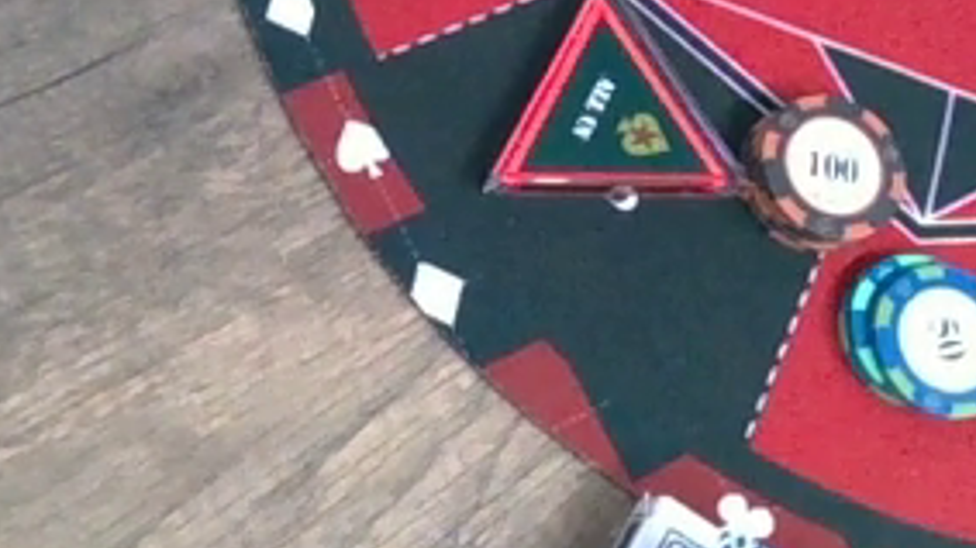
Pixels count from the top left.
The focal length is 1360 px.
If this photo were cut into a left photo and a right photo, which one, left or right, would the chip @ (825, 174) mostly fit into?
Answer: Right
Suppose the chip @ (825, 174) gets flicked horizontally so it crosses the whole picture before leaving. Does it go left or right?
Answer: Left
